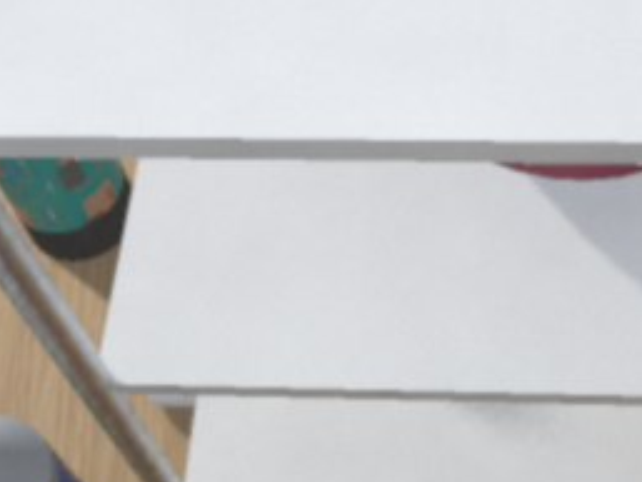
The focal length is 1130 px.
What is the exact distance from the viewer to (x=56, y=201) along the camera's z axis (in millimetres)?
709

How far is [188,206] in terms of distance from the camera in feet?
1.394

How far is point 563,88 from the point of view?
25.4 centimetres

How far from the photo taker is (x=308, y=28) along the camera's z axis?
27.0 cm
